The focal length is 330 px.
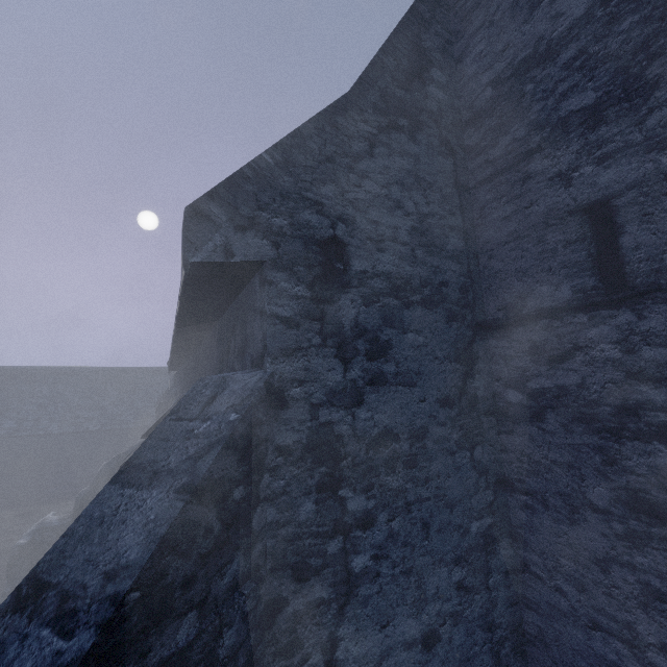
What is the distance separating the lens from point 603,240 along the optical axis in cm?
263

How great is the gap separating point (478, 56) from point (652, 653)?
18.2 feet

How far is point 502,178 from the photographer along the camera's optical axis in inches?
136

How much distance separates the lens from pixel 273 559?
2.20 meters

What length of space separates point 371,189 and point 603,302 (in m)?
2.15

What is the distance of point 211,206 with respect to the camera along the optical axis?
2387 mm

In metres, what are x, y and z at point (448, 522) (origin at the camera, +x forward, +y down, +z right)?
(2.91, 1.65, 1.00)

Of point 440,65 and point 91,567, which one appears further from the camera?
point 440,65

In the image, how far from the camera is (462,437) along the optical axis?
124 inches

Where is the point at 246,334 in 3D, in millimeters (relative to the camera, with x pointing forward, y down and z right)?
(3018, 5, -787)

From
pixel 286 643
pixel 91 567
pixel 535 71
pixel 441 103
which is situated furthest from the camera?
pixel 441 103

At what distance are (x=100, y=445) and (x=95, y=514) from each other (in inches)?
1433

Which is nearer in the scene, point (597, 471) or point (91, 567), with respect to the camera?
point (91, 567)

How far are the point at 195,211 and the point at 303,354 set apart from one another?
4.18 feet

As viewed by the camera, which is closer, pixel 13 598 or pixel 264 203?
pixel 13 598

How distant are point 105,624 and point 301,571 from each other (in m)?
1.31

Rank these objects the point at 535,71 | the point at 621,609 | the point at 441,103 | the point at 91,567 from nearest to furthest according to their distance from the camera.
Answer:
the point at 91,567 → the point at 621,609 → the point at 535,71 → the point at 441,103

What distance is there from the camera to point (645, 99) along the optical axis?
243cm

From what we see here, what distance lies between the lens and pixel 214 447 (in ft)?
6.10

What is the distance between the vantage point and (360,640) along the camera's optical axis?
2.38 meters

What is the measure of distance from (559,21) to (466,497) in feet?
14.4

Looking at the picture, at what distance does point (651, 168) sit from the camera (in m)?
2.39

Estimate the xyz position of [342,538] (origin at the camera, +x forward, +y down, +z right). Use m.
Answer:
(2.45, 1.50, 0.06)
